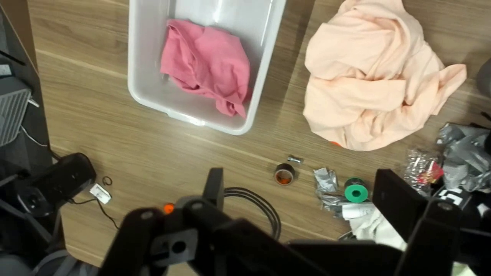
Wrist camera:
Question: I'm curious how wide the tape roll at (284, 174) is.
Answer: 0.053 m

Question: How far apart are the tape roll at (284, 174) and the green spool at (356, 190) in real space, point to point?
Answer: 0.166 m

